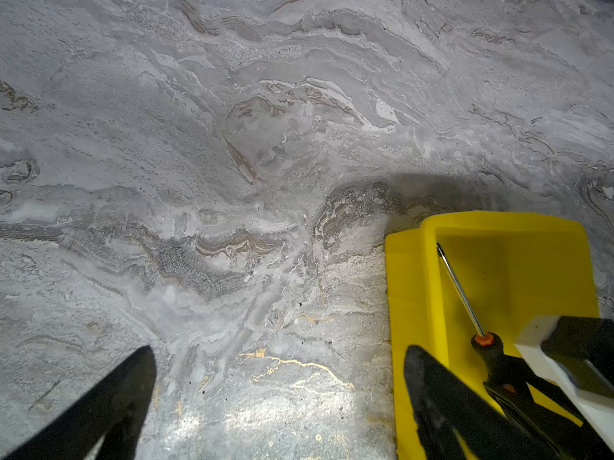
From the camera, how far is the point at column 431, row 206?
Approximately 12.7 inches
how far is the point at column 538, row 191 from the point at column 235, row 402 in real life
Approximately 17.3 inches
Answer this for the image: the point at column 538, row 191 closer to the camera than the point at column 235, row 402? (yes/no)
No
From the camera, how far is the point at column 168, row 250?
Approximately 9.2 inches
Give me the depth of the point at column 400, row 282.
Approximately 10.5 inches
